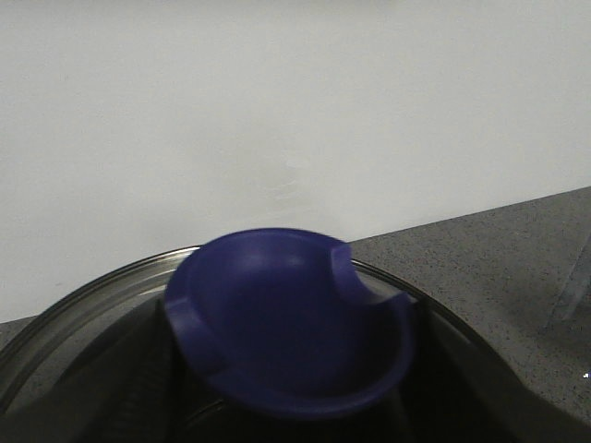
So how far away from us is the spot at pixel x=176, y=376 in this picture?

10.5 centimetres

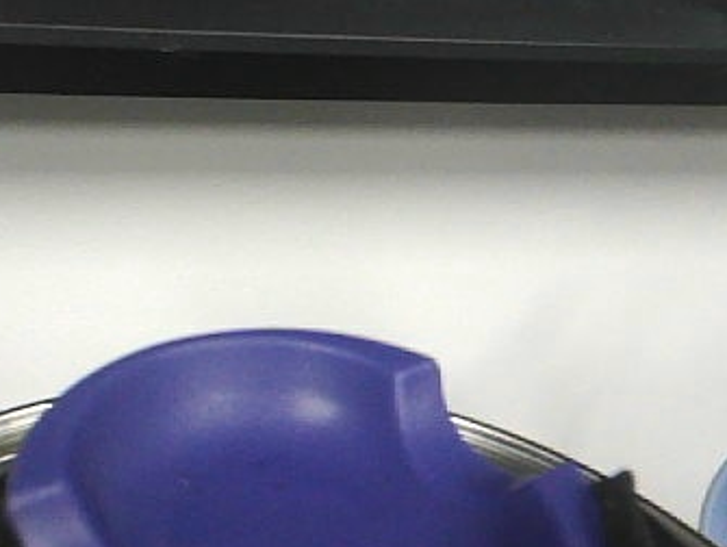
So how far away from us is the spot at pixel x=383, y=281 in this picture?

45.8 centimetres

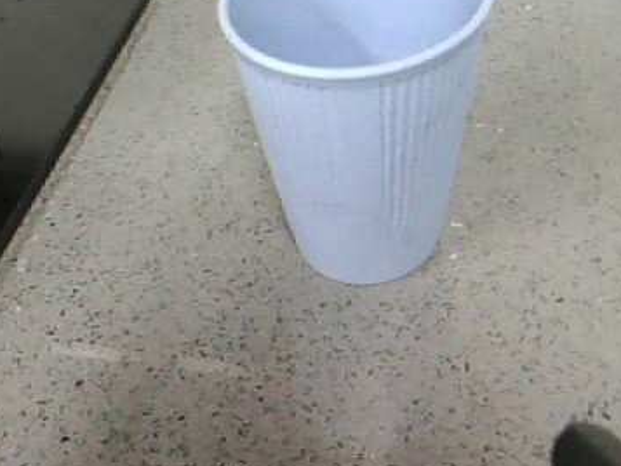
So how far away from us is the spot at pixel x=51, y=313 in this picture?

32.4 centimetres

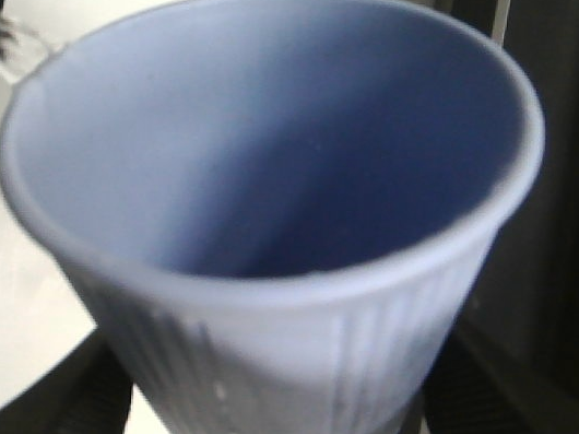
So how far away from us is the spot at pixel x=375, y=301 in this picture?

6.6 centimetres

